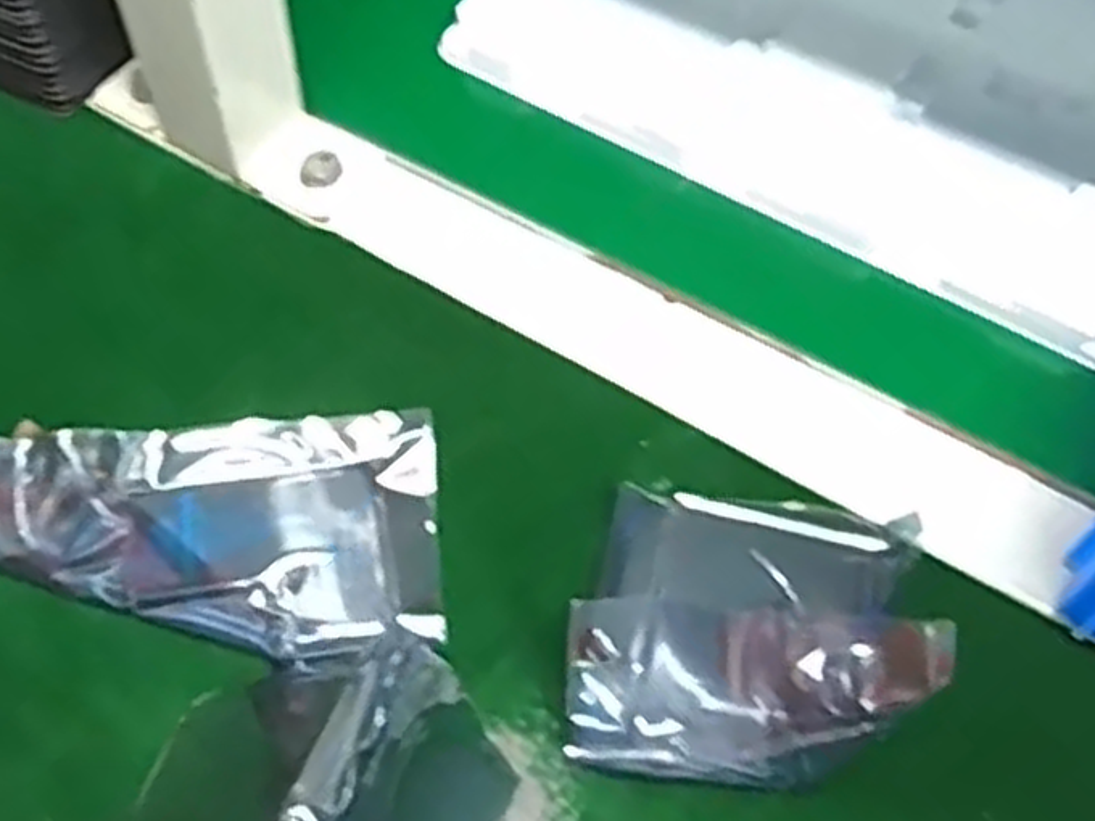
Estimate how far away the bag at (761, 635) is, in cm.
31.1
